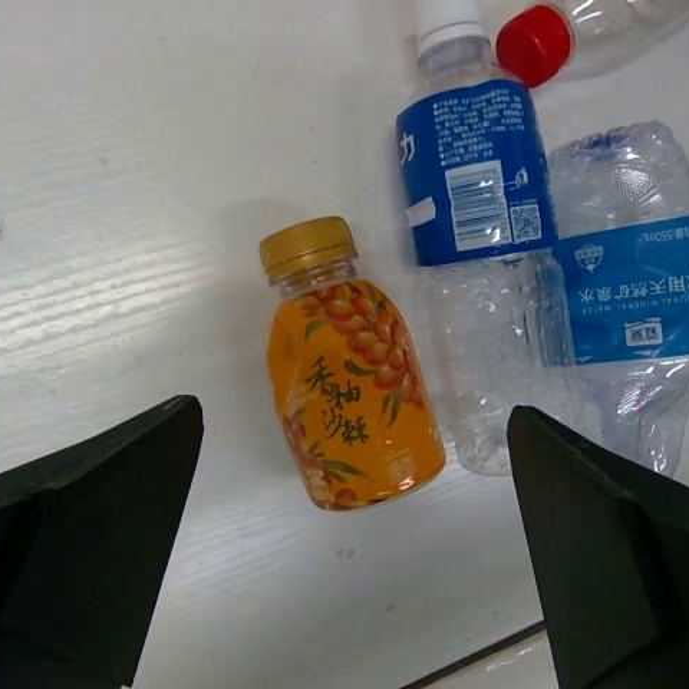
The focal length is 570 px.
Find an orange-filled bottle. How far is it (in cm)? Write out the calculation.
Pixel: (356, 419)
Edge pixels: (298, 224), (382, 502)
Span in pixels = √((382 − 298)² + (502 − 224)²) = 290 px
Actual span ≈ 11.5 cm
Depth = focal length × actual span / span in pixels = 570 × 11.5 / 290 = 22.6 cm
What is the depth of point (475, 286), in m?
0.277
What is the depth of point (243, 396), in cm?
26.1
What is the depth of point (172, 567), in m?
0.257
